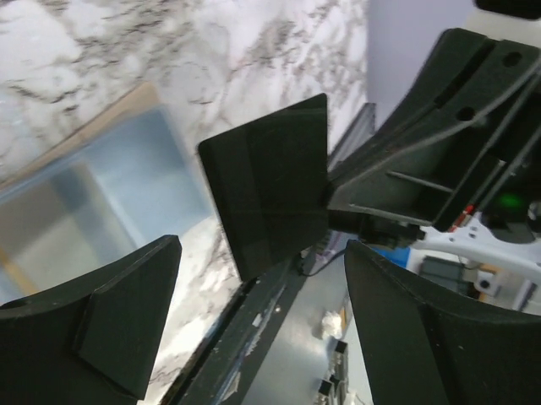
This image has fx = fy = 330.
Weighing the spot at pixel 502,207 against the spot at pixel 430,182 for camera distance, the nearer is the spot at pixel 430,182.
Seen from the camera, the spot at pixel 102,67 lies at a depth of 0.18 meters.
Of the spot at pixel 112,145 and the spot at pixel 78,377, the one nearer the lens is the spot at pixel 78,377.
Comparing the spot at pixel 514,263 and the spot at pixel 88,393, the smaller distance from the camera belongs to the spot at pixel 88,393.
